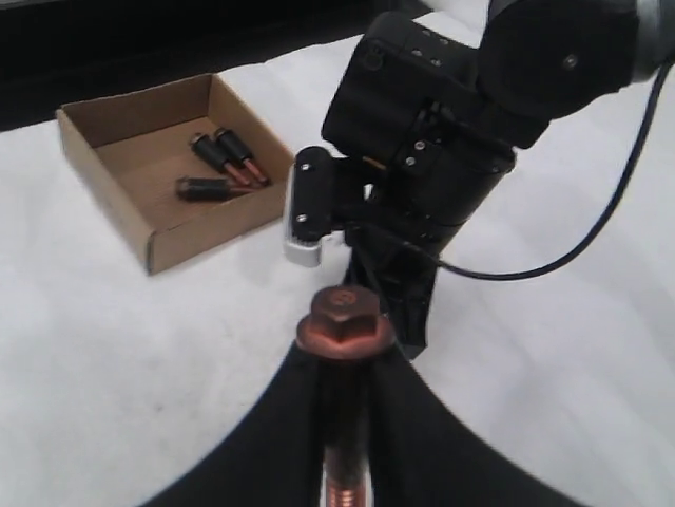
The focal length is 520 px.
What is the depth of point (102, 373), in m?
0.36
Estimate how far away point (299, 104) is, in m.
0.61
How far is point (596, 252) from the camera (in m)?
0.58
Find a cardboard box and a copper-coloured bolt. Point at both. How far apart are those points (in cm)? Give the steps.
Cardboard box: pixel (212, 224), depth ≈ 42.5 cm
Copper-coloured bolt: pixel (345, 318), depth ≈ 10.1 cm
Offset in the image plane ≈ 10.6 cm
Depth offset = 42.5 - 10.1 = 32.4 cm
Total distance = √(offset in the image plane² + depth offset²) = √(10.6² + 32.4²) = 34.1 cm
